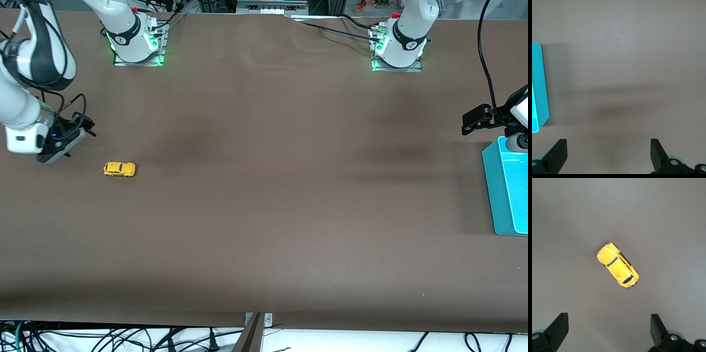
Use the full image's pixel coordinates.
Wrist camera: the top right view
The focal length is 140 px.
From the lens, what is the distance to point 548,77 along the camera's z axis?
0.558 metres

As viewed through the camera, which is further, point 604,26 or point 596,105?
point 596,105

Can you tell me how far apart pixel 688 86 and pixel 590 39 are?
0.419 m

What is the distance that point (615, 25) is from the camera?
515mm

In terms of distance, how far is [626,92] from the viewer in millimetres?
568

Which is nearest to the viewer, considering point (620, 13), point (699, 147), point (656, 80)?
point (620, 13)

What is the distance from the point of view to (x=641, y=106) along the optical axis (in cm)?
58.0

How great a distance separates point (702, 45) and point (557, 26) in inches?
21.25

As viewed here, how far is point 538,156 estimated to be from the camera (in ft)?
2.081

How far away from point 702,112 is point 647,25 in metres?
0.413

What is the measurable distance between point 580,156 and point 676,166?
0.629 meters

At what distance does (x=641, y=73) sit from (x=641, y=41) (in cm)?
11.6

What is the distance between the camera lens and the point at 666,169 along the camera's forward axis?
0.098m

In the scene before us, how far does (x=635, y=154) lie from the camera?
0.628m

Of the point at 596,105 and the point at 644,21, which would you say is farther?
the point at 596,105

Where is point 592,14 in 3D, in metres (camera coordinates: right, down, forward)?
(-0.095, -0.259, 0.508)

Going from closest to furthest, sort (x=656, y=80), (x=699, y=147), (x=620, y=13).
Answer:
(x=620, y=13) → (x=656, y=80) → (x=699, y=147)

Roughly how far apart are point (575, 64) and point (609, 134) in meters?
0.324

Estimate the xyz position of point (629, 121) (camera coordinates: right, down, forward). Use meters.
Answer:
(0.044, 0.145, 0.594)

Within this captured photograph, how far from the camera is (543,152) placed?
2.067 feet

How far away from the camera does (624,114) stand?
588mm

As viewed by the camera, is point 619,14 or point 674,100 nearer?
point 619,14

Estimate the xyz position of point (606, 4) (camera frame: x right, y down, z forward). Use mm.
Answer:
(-44, -290, 501)
